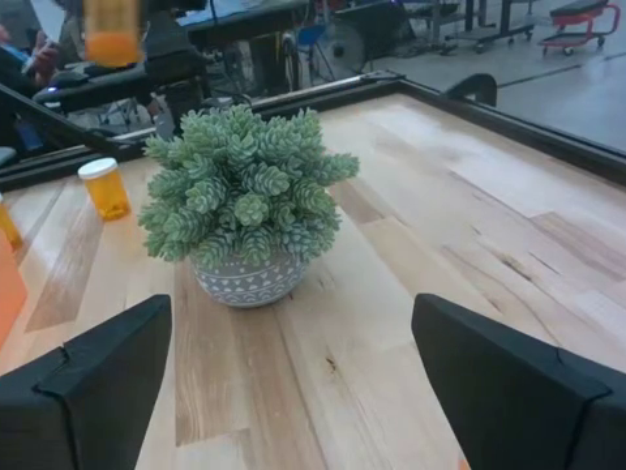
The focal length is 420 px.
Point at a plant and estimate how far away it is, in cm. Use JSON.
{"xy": [241, 204], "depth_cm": 26.1}
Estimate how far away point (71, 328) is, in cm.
35.1
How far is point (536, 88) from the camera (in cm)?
339.0
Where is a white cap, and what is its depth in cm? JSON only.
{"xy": [99, 167], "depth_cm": 50.8}
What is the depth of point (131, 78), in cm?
113.9
